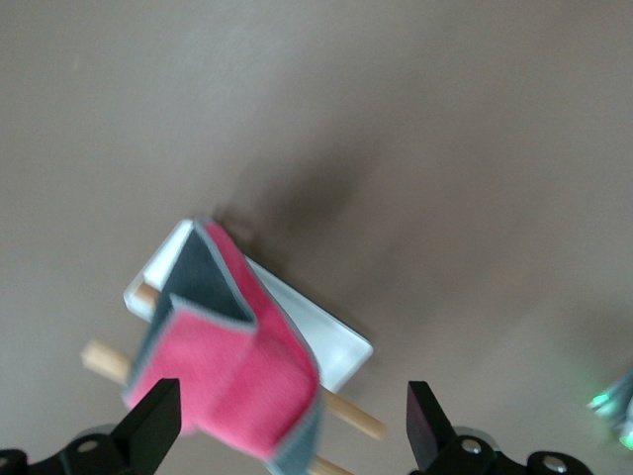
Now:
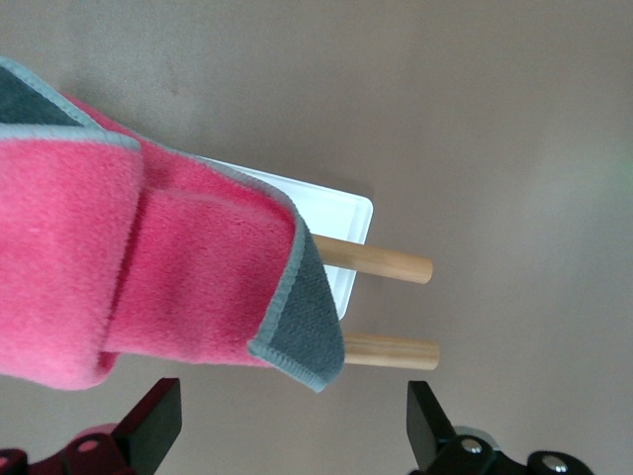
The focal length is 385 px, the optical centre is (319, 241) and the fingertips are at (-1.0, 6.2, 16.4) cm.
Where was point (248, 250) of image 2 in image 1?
[284, 392]
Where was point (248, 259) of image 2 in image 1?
[282, 398]
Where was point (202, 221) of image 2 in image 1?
[267, 367]
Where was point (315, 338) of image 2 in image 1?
[301, 466]
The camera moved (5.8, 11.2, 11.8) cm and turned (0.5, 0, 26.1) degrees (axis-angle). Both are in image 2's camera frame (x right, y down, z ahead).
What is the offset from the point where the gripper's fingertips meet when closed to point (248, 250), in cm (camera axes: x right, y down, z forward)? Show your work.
Same point in image 1: (284, 392)
Lens distortion: small
Corrected for the turn = (284, 392) rotated by (-0.5, 0, -26.1) degrees = (355, 396)
Disparity in y = 396 - 250 = 146 px
Pixels from centre = 396 - 241 = 155 px
Depth = (focal length · move down - pixels from centre · move ahead) / disparity = (385 · 11.2 - 155 · 11.8) / 146 = (4312 - 1829) / 146 = 2483 / 146 = 17.0 cm
Right of the camera = (x - centre x) · depth / focal length = (248 - 319) · 17.0 / 385 = -3.1 cm
Down from the camera = (y - centre y) · depth / focal length = (250 - 241) · 17.0 / 385 = 0.4 cm
Offset = (right, down, depth) - fingertips = (-3.1, 0.4, 17.0) - (-1.0, 6.2, 16.4) = (-2.1, -5.8, 0.6) cm
Would closing now pinch that exact spot? no
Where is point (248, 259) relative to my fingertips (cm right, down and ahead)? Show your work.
Same point in image 1: (282, 398)
Lens distortion: small
Corrected for the turn = (282, 398) rotated by (-0.5, 0, -26.1) degrees = (356, 402)
Disparity in y = 402 - 259 = 143 px
Pixels from centre = 402 - 241 = 161 px
Depth = (focal length · move down - pixels from centre · move ahead) / disparity = (385 · 11.2 - 161 · 11.8) / 143 = (4312 - 1899.8) / 143 = 2412.2 / 143 = 16.9 cm
Right of the camera = (x - centre x) · depth / focal length = (248 - 319) · 16.9 / 385 = -3.1 cm
Down from the camera = (y - centre y) · depth / focal length = (259 - 241) · 16.9 / 385 = 0.8 cm
Offset = (right, down, depth) - fingertips = (-3.1, 0.8, 16.9) - (-1.0, 6.2, 16.4) = (-2.1, -5.4, 0.5) cm
Would closing now pinch that exact spot? no
